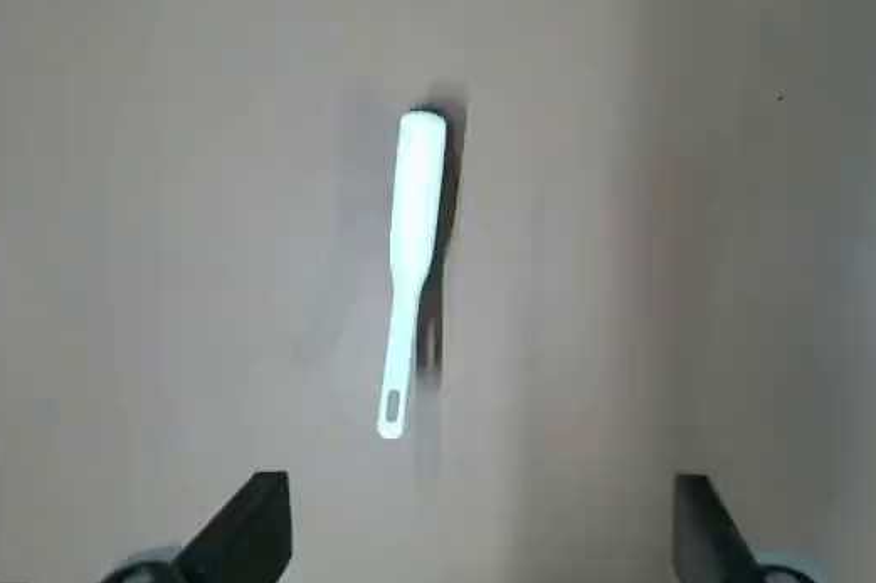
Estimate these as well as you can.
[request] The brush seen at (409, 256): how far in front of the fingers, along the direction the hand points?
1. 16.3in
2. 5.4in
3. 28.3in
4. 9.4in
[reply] 1
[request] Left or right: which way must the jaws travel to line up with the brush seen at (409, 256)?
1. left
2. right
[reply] 1
